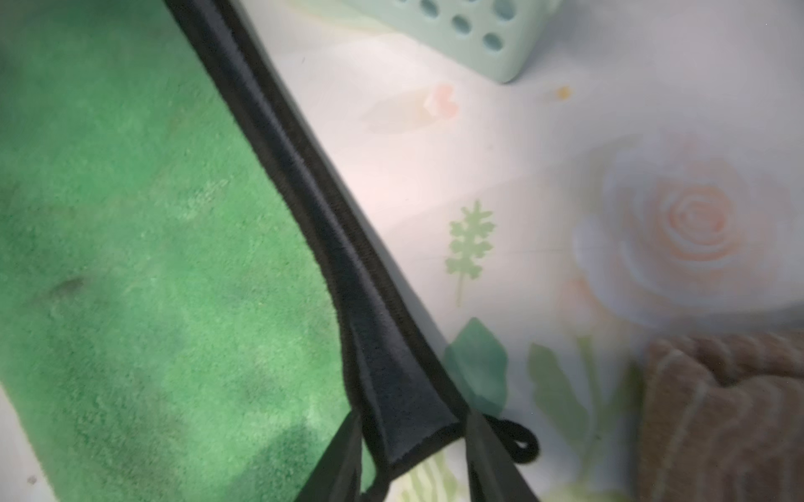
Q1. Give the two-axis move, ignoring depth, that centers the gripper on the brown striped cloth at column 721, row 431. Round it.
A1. Right 13 centimetres and down 2 centimetres.

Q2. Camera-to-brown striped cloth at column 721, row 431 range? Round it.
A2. ~11 centimetres.

